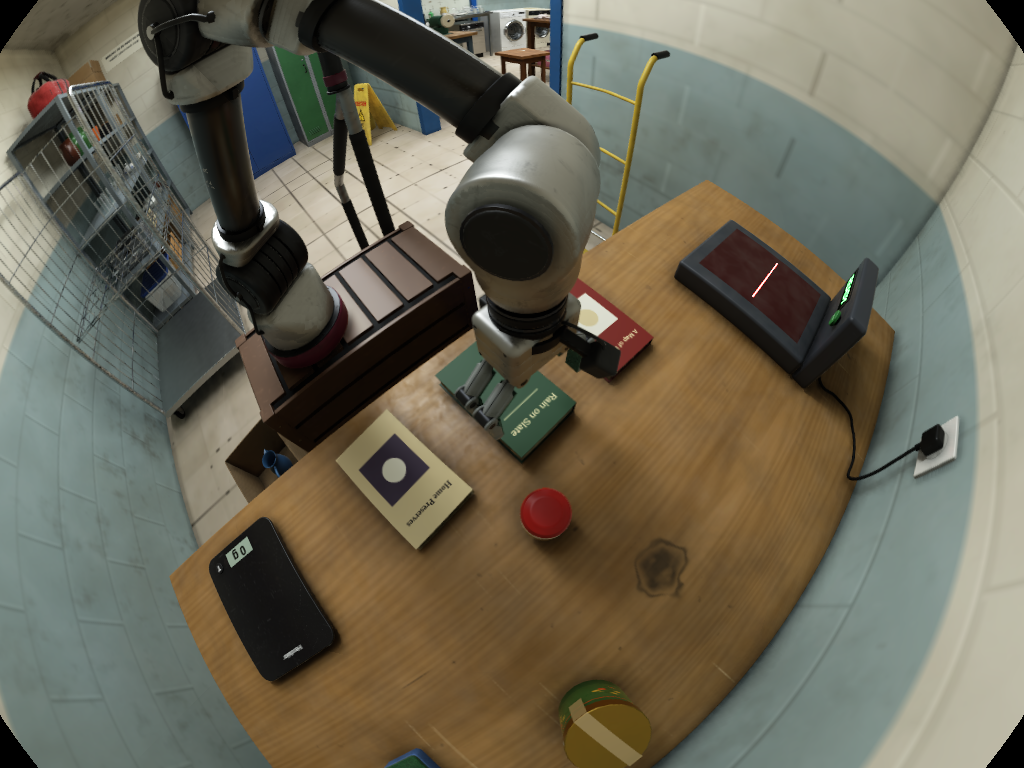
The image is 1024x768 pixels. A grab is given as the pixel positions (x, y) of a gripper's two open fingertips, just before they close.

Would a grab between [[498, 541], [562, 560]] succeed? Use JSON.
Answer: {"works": false, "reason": "misses"}

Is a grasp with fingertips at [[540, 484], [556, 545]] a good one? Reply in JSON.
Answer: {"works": true}

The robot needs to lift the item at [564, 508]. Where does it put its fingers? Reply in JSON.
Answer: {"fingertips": [[513, 503], [575, 526]]}

